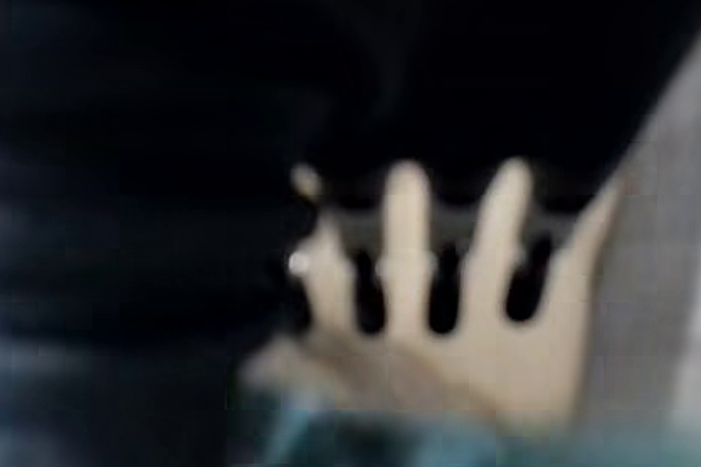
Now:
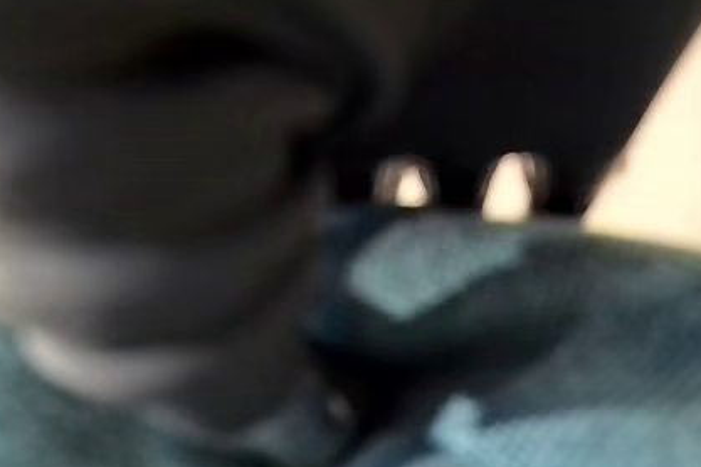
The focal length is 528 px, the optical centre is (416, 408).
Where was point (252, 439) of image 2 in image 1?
moved
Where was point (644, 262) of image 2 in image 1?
moved
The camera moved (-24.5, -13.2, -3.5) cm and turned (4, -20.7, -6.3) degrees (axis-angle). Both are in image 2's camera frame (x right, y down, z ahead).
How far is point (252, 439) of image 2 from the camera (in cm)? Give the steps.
In image 1: it moved, so can't triangulate
Depth by eye ≈ 7.5 cm
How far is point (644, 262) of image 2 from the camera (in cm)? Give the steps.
In image 1: it moved, so can't triangulate
Depth by eye ≈ 7.7 cm
